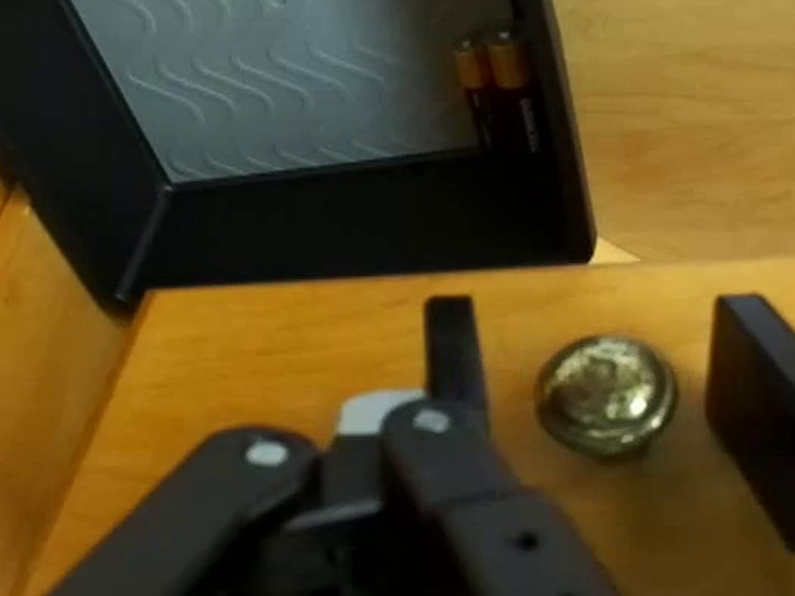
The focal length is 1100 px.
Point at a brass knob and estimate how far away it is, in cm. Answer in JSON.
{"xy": [603, 388], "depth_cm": 16.8}
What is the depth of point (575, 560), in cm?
9.5
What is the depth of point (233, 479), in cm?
11.4
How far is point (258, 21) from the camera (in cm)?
34.0
